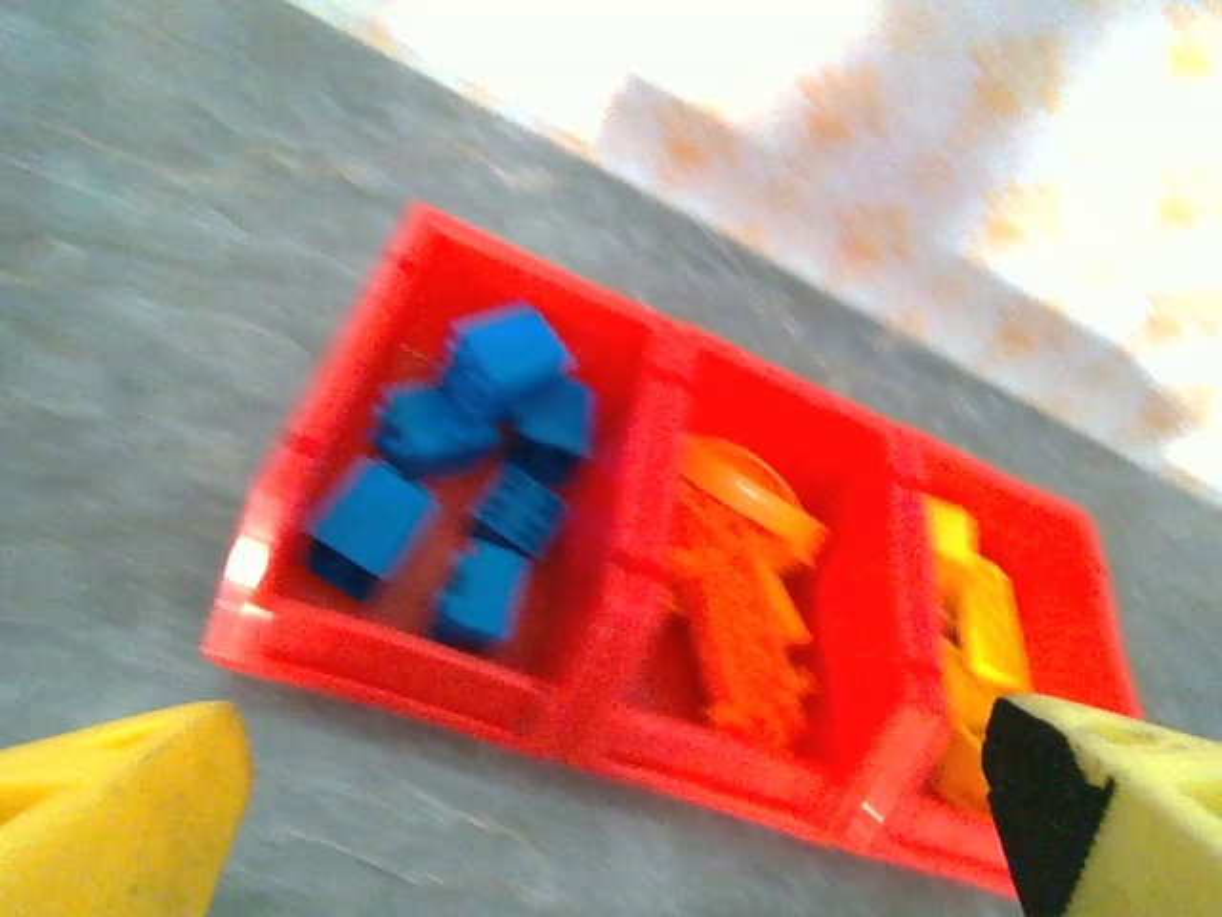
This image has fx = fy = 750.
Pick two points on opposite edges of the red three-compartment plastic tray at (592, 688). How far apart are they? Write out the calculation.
True size ≈ 18.7 cm
Edge pixels: (615, 777), (796, 376)
Apparent size = √((796 - 615)² + (777 - 376)²) = 440 px
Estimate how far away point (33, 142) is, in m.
0.338
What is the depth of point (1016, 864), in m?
0.087
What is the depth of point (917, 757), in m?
0.278
